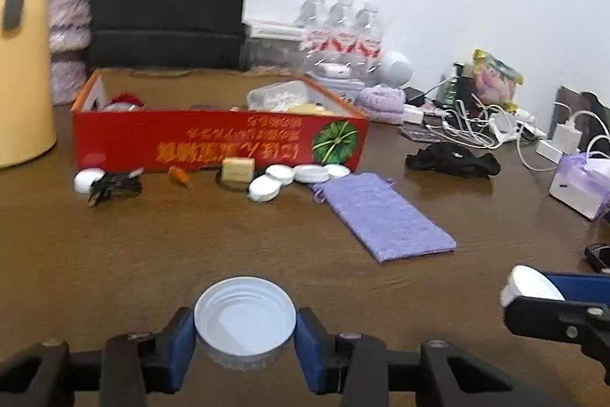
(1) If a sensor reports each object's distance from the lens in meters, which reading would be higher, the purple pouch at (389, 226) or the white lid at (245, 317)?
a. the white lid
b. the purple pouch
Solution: b. the purple pouch
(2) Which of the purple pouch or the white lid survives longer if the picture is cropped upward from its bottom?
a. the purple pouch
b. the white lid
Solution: a. the purple pouch
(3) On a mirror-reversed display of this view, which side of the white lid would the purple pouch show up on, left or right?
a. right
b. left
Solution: b. left
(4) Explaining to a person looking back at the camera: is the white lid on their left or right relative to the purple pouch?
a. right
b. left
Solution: a. right
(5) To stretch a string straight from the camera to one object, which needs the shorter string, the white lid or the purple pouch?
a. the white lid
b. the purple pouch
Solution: a. the white lid
